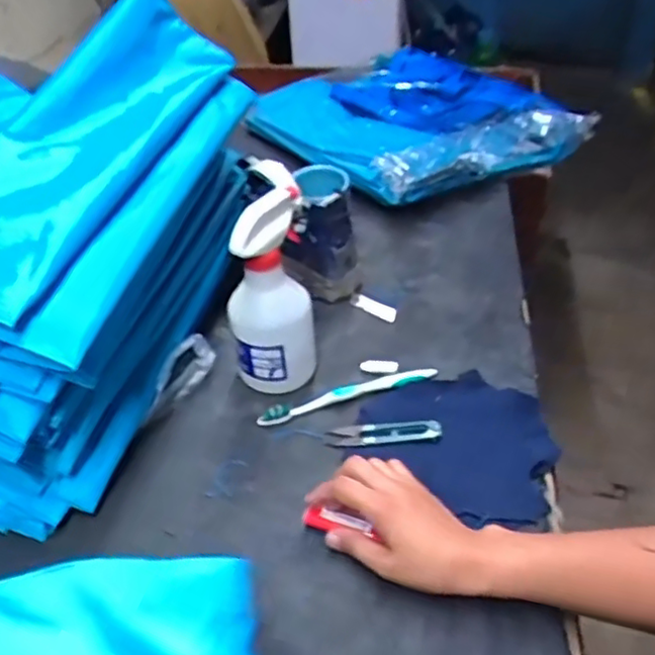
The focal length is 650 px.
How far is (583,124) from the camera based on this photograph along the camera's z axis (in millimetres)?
959

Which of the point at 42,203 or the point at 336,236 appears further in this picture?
the point at 336,236

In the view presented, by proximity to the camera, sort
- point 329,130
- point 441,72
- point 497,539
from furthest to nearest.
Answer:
1. point 441,72
2. point 329,130
3. point 497,539

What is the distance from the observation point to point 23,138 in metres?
0.54

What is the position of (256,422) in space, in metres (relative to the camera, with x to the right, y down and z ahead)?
(-0.068, 0.090, 0.625)

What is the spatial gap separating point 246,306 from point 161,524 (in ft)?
0.66

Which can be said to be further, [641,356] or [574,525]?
[641,356]

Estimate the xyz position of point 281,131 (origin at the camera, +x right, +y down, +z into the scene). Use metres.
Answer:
(-0.073, -0.310, 1.037)

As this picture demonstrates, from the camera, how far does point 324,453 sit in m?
0.59

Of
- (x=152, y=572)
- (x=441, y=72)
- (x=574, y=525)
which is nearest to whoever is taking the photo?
(x=152, y=572)

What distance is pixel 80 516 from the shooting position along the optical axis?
55.1 centimetres

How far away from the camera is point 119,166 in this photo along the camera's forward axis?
530 mm

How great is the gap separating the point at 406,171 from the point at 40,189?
1.579 ft

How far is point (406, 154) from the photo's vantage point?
2.811ft

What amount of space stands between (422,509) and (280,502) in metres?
0.13

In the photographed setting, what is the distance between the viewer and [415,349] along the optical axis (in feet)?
2.25

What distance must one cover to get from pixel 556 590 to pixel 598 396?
1.37 metres

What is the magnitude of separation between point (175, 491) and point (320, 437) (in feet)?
0.45

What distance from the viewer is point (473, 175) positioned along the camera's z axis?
3.018 feet

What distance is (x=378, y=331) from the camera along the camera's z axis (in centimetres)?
70.9

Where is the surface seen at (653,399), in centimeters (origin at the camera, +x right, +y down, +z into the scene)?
(84.6, 18.8, 169.8)

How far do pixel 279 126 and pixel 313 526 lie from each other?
2.308 ft

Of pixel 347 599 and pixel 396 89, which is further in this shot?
pixel 396 89
